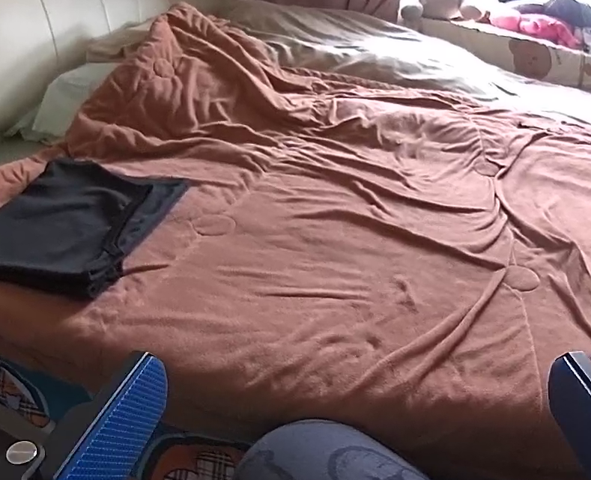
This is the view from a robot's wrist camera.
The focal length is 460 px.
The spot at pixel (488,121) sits 103.0 cm from the camera.
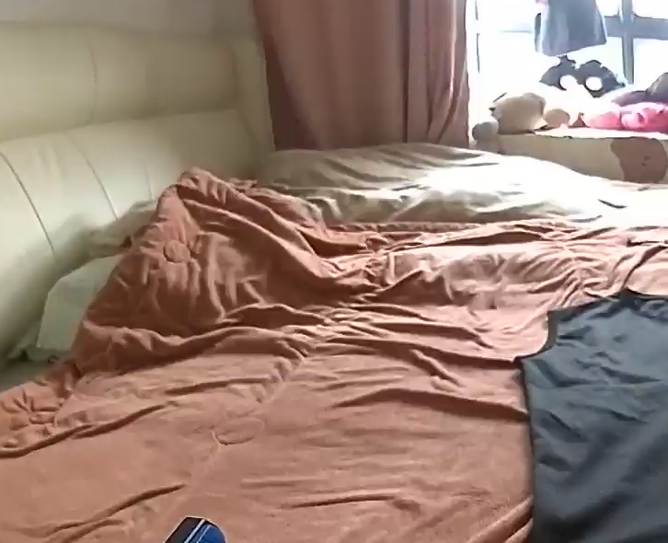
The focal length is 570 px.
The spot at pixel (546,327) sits 72.2 cm from the camera.
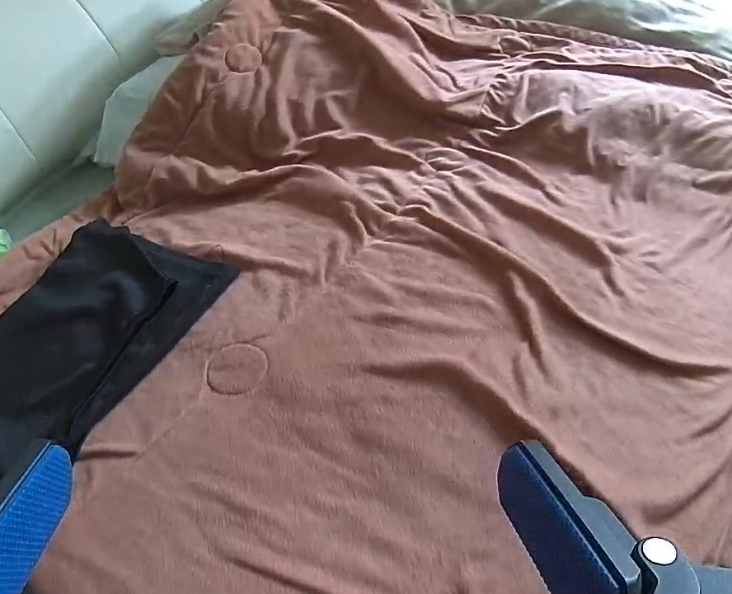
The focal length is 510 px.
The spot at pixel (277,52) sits 60.1 cm from the camera.
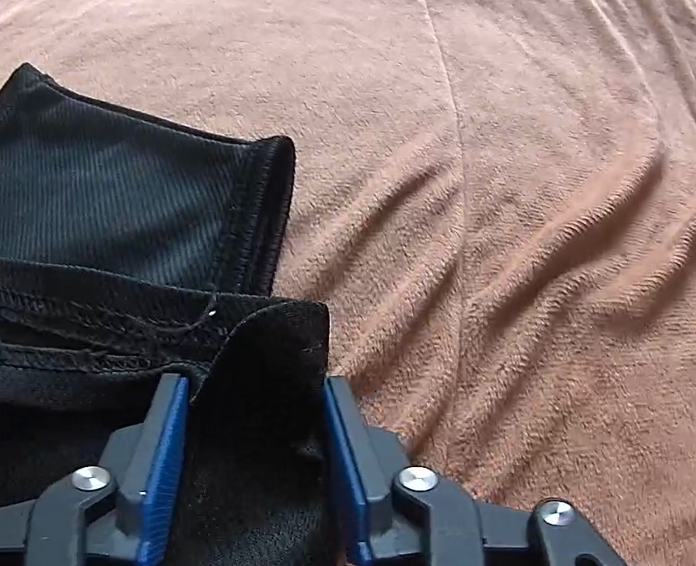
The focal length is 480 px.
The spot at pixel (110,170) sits 16.3 cm from the camera.
